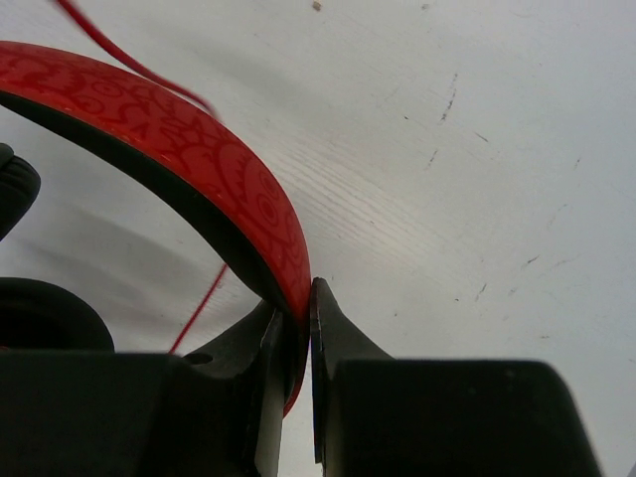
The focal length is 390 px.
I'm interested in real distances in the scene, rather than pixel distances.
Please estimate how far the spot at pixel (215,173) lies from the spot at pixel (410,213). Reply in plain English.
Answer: Approximately 20.3 centimeters.
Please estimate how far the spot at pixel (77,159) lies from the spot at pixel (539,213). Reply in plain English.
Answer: Approximately 32.4 centimeters.
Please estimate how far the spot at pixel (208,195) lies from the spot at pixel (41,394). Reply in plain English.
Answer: Approximately 6.4 centimeters.
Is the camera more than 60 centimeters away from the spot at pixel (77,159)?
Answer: No.
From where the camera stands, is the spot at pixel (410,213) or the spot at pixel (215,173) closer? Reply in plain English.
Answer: The spot at pixel (215,173) is closest.
